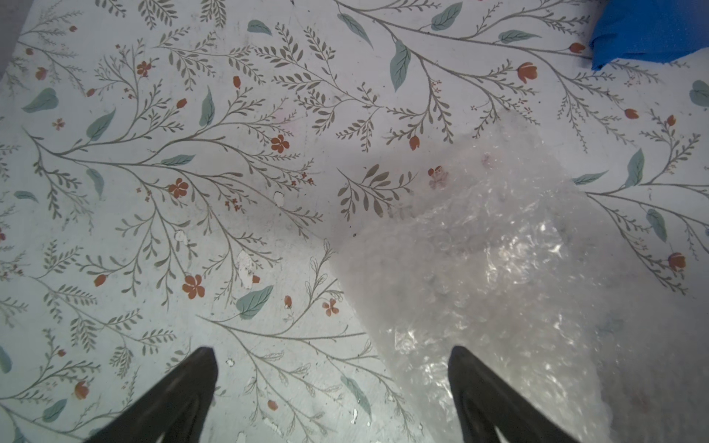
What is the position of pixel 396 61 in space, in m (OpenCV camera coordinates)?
(0.047, -0.119, 0.199)

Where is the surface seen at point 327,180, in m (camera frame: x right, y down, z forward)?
(-0.009, -0.029, 0.195)

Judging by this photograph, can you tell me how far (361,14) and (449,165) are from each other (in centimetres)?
13.8

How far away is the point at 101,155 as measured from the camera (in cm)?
21.3

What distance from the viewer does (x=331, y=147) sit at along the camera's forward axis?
198 millimetres

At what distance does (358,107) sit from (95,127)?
22.8 centimetres

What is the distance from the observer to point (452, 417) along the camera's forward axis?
0.171m

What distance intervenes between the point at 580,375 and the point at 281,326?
0.209 meters

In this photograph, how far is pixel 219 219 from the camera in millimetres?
200

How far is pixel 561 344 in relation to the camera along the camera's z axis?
0.170 m

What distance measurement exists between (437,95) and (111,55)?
28.4 centimetres

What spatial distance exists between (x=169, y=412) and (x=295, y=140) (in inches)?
6.79

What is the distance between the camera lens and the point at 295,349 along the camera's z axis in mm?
186

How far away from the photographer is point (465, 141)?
0.189 meters

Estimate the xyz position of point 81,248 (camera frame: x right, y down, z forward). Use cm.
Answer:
(-21.4, 2.3, 20.6)

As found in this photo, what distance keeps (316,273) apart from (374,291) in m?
0.045

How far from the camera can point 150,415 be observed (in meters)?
0.061

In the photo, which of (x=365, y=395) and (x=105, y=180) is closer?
(x=365, y=395)

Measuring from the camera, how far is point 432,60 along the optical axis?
197 millimetres

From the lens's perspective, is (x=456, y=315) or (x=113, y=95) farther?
(x=113, y=95)

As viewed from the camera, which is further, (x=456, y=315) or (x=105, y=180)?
(x=105, y=180)
